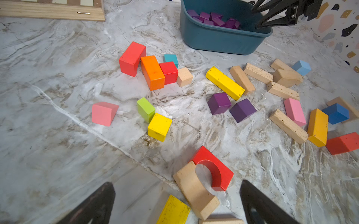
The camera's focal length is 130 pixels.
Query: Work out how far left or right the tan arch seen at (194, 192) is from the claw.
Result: Right: 2.3 cm.
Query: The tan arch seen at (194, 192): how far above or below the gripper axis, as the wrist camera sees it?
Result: Down: 8.0 cm.
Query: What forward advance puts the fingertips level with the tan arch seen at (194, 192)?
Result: 5.0 cm.
